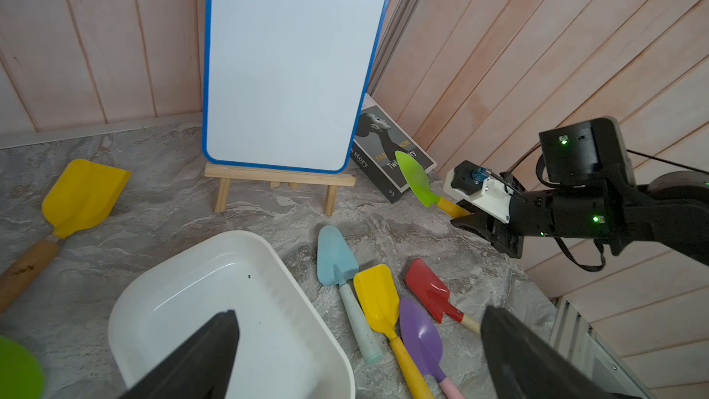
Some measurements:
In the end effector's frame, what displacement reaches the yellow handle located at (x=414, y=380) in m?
Right 0.075 m, down 0.310 m and forward 0.134 m.

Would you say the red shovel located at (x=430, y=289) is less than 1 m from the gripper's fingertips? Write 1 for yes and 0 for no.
1

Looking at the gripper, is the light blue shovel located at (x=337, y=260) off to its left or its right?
Left.

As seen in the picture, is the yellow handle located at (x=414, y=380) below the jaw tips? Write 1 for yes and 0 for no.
1.

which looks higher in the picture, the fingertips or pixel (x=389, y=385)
The fingertips.

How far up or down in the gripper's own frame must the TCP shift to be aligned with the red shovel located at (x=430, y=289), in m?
Down 0.301 m.

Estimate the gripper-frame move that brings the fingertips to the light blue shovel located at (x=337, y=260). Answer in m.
Left 0.037 m, down 0.228 m and forward 0.258 m.

